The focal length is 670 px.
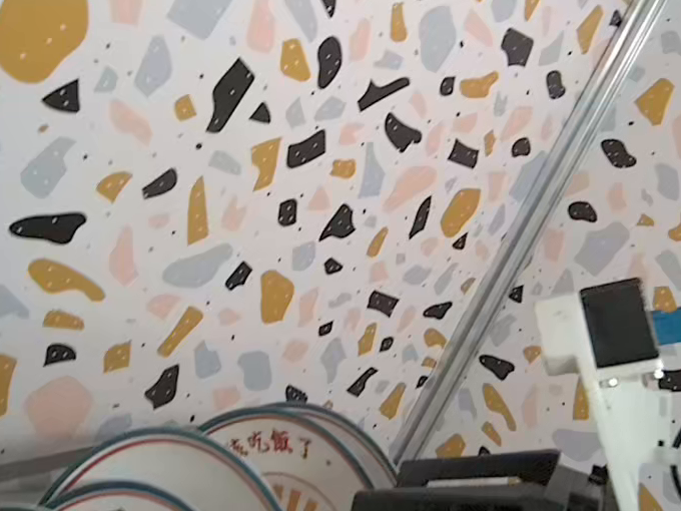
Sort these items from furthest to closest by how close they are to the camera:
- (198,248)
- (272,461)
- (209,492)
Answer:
(198,248) > (272,461) > (209,492)

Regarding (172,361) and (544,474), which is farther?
(172,361)

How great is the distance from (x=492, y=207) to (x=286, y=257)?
305mm

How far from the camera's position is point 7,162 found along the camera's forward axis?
18.23 inches

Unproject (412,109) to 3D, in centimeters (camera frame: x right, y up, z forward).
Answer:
(7.4, 13.9, 67.3)

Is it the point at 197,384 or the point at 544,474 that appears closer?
the point at 544,474

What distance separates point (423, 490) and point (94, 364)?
38.9 cm

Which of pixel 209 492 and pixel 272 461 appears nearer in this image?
pixel 209 492

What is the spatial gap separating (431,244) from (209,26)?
0.39m

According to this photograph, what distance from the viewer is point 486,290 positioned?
0.90m

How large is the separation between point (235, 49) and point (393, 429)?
1.875 ft

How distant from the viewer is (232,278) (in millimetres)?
634

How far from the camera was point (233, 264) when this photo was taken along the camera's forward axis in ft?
2.05

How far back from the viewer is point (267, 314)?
2.243 ft

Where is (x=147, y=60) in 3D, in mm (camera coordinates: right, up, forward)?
(-138, 132, 486)

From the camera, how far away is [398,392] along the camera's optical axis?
901mm

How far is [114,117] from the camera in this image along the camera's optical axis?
0.49 metres

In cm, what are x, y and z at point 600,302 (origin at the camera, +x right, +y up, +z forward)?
(10.6, -1.7, 26.9)

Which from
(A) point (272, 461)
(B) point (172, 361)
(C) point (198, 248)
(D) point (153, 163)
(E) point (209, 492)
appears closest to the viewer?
(E) point (209, 492)

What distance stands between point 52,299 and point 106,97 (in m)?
0.15

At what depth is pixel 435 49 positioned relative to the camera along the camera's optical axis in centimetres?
65.5

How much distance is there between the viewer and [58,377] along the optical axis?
0.57m

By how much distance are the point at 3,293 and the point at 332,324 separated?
13.55 inches
